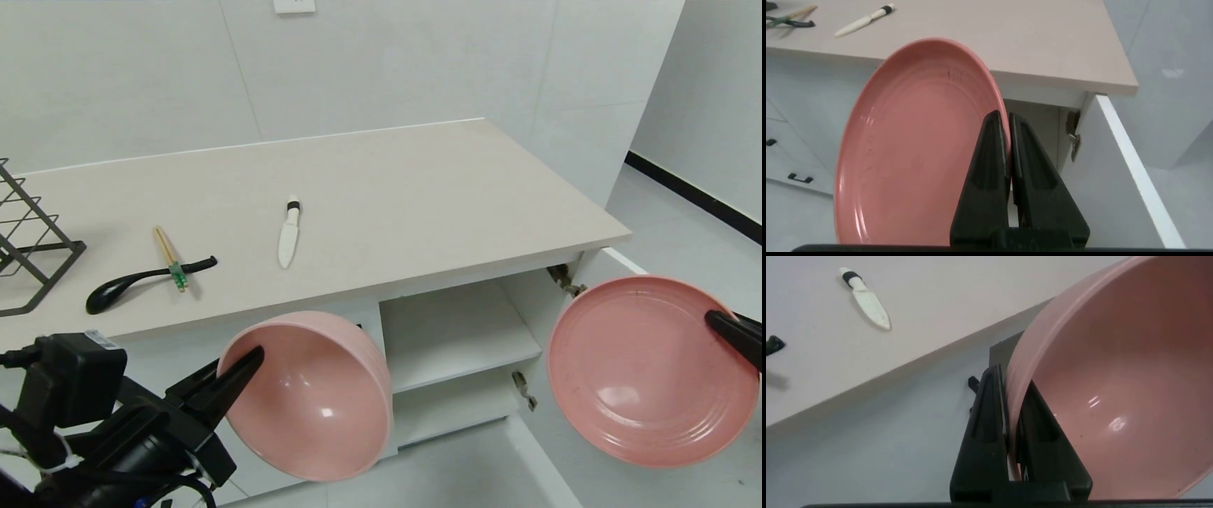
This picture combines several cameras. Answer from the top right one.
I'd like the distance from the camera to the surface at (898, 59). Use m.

0.169 meters.

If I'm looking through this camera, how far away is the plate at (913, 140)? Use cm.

17.0 centimeters.

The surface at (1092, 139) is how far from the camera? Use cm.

34.1 centimeters.

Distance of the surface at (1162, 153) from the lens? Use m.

1.087 meters.

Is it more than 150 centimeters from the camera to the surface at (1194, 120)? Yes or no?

No.

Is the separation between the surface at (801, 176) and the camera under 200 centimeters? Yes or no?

Yes.

